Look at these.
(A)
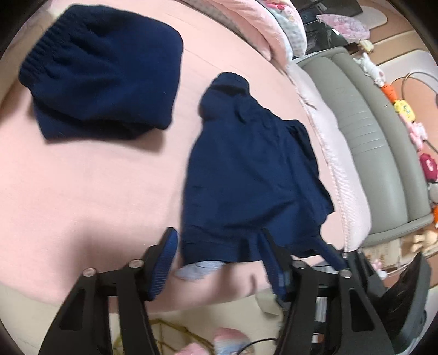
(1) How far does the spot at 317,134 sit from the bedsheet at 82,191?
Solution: 77.9 centimeters
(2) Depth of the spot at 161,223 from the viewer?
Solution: 13.9 centimeters
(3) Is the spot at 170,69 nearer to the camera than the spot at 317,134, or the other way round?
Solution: the spot at 170,69
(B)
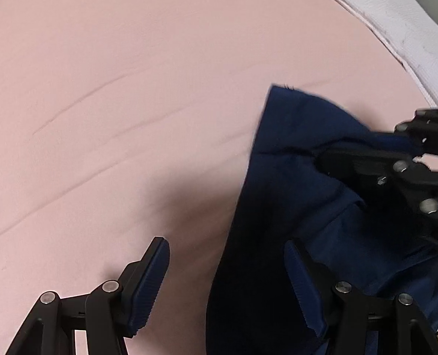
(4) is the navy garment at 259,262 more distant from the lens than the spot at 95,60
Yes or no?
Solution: no
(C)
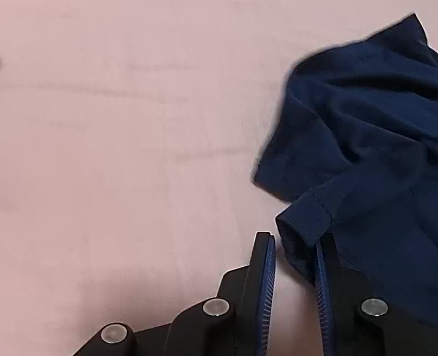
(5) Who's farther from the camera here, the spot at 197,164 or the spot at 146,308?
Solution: the spot at 197,164
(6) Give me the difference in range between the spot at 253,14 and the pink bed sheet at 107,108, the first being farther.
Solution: 6.5 centimeters
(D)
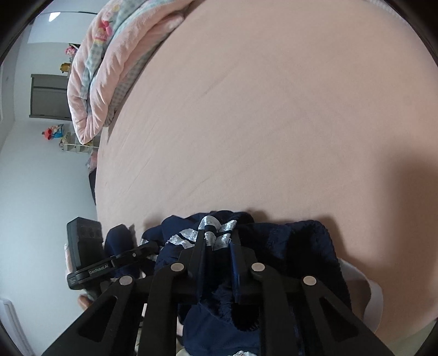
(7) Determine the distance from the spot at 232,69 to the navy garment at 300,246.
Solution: 22.0 centimeters
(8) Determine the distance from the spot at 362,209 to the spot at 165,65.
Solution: 50.7 centimeters
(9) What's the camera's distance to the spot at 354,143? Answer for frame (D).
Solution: 9.3 centimeters
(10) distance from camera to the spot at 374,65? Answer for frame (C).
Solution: 21.4 centimeters
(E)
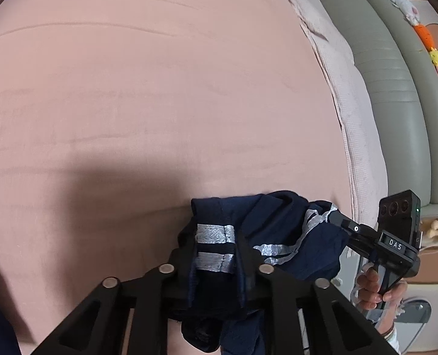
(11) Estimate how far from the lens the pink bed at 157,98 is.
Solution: 13.6 centimeters
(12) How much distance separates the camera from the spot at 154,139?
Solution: 13.3 centimeters
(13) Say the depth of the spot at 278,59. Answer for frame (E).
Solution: 26.6 centimeters
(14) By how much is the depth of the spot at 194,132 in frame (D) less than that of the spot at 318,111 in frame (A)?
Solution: 47.2 centimeters
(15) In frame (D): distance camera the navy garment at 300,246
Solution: 10.9 centimeters
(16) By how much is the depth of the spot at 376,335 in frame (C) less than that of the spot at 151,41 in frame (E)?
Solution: 6.5 centimeters
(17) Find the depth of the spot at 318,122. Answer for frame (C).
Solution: 16.9 centimeters
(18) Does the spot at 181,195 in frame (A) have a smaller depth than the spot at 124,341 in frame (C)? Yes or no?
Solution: no
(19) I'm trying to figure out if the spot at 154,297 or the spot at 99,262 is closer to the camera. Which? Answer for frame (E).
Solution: the spot at 154,297
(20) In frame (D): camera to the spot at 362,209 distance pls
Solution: 8.9 centimeters
